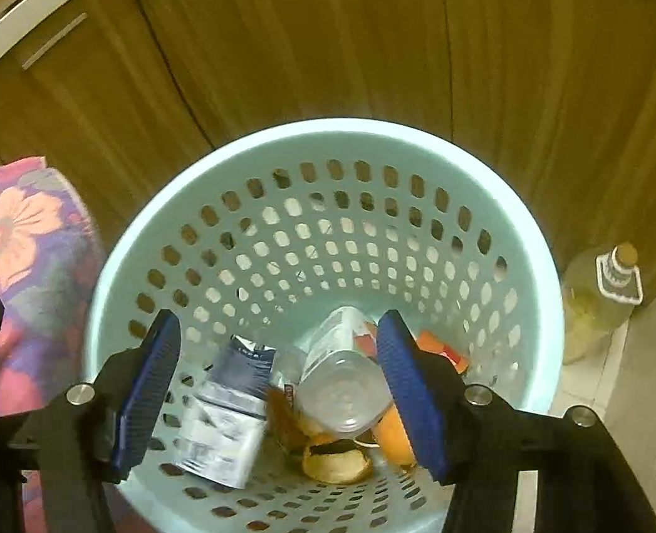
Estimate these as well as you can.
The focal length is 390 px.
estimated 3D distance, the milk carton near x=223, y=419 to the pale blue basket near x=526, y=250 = 7.1 in
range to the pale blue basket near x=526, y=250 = 6.9 in
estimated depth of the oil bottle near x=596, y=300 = 20.2 in
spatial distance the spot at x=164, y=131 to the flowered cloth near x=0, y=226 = 22.3 in
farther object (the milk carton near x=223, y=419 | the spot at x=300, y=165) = the spot at x=300, y=165
